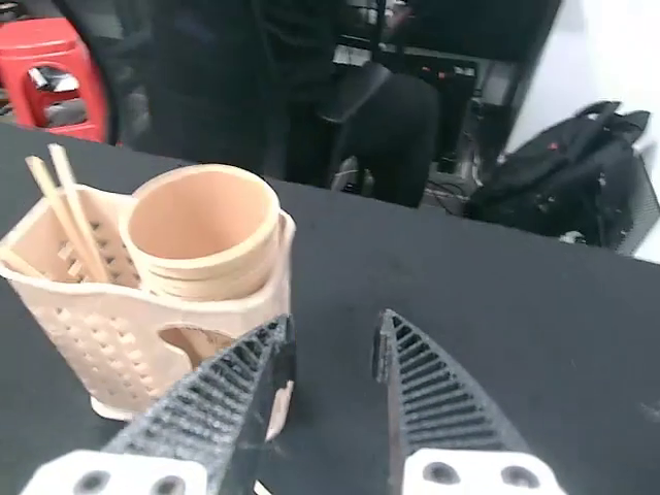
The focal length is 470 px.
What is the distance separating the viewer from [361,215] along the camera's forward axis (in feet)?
1.558

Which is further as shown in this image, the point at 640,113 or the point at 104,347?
the point at 640,113

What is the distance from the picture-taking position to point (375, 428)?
0.333 metres

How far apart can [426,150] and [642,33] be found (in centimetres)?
46.8

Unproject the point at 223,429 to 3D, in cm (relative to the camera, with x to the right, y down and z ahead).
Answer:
(-1.9, 3.6, 8.9)

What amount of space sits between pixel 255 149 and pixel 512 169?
2.016 feet

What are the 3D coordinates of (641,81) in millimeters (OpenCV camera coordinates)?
(629, -315, 925)

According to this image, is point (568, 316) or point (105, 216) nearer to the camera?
point (105, 216)

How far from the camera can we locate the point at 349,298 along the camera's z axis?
0.407 meters

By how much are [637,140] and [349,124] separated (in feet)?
1.832

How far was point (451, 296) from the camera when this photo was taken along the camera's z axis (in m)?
0.412

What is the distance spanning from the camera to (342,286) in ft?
1.364

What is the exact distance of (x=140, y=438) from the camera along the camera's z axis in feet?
0.284

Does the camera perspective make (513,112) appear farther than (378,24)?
Yes

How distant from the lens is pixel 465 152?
4.450 ft

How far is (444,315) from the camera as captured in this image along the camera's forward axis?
39.9 centimetres

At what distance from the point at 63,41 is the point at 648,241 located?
1537mm
